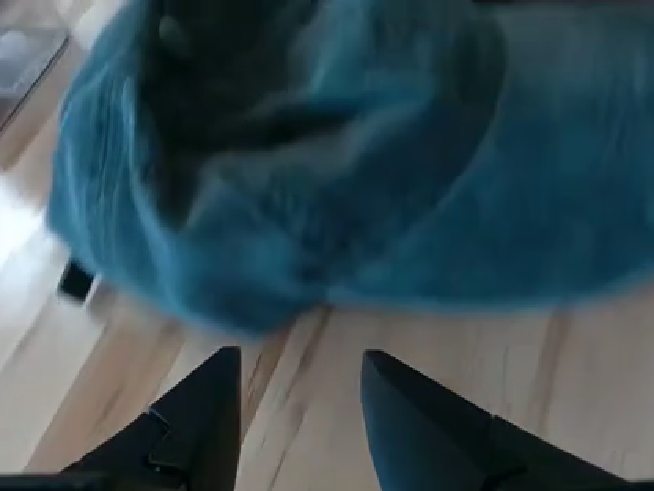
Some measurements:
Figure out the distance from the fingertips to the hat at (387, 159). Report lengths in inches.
3.5 in
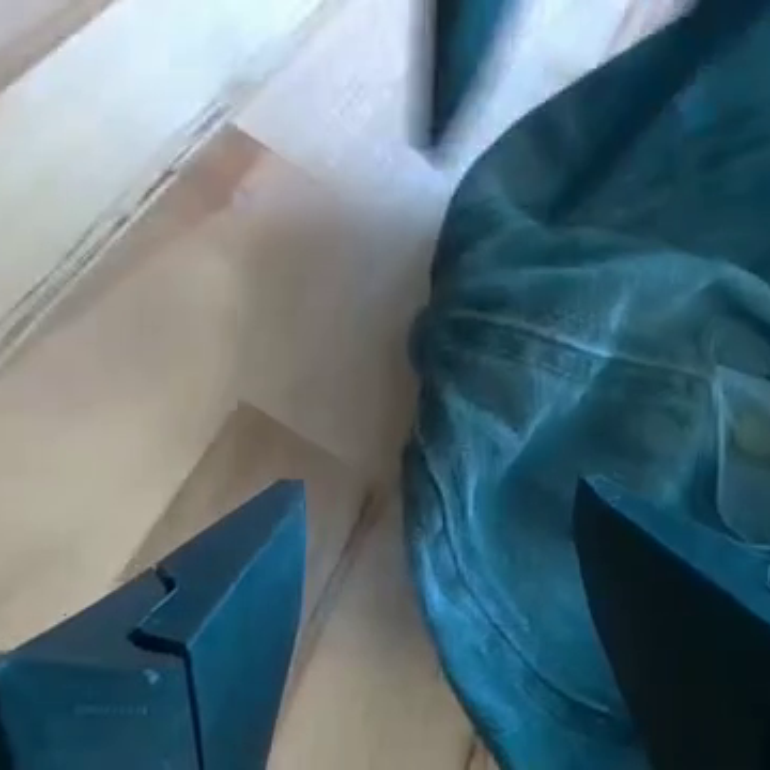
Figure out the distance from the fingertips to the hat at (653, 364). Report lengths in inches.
3.1 in
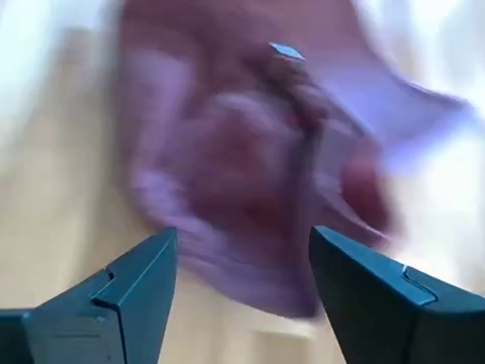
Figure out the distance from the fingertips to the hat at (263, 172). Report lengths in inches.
3.0 in
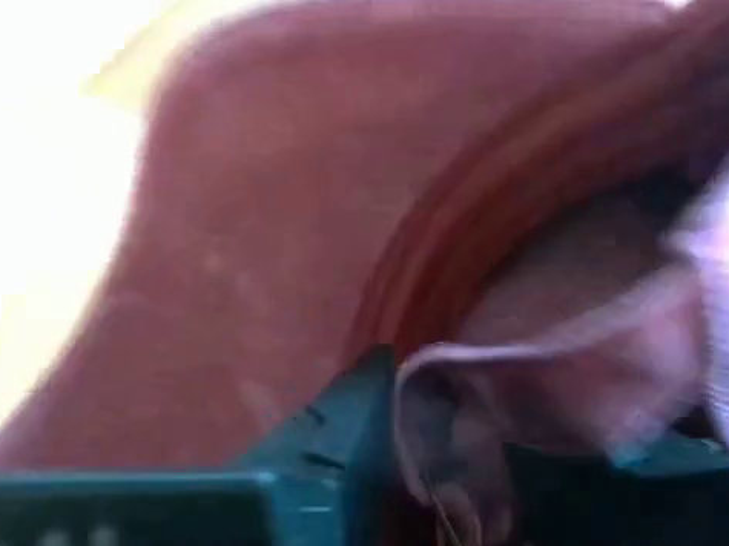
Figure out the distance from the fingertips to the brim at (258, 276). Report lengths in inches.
2.3 in
